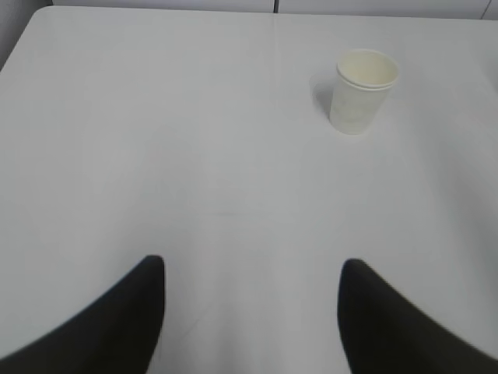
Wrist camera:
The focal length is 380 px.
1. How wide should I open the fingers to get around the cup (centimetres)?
roughly 5.9 centimetres
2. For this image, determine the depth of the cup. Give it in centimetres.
roughly 46.0 centimetres
